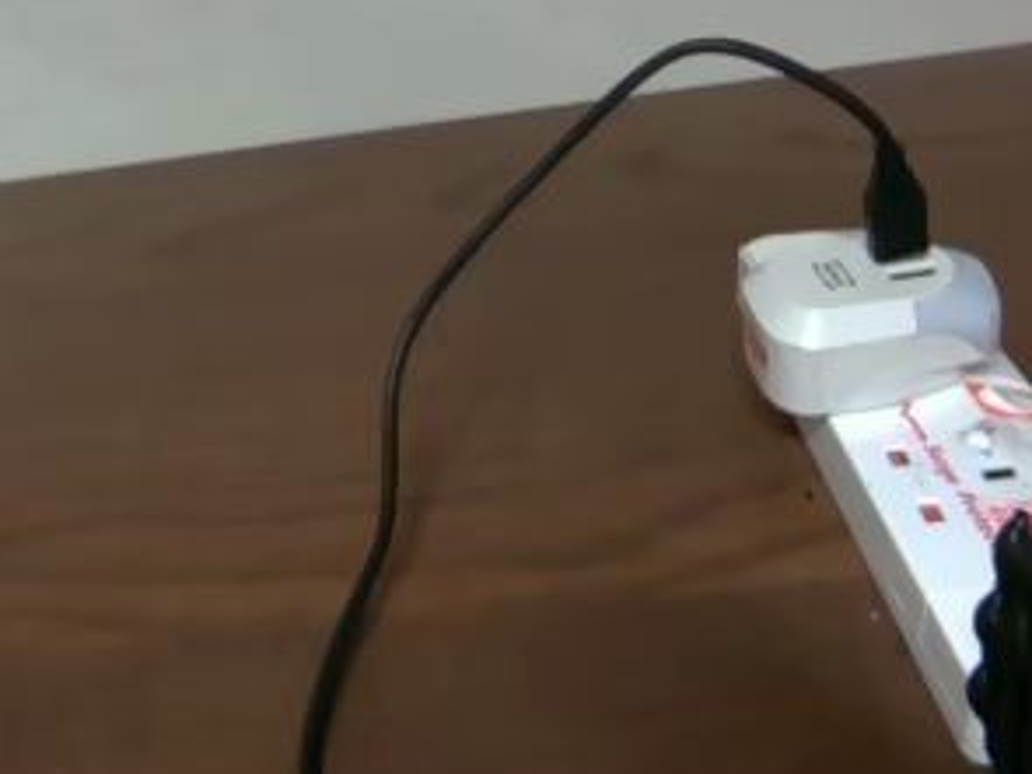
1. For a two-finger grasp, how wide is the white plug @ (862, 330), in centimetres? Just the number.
5.0
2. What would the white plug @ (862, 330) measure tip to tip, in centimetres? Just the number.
7.0
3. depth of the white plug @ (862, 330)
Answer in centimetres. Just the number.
32.1
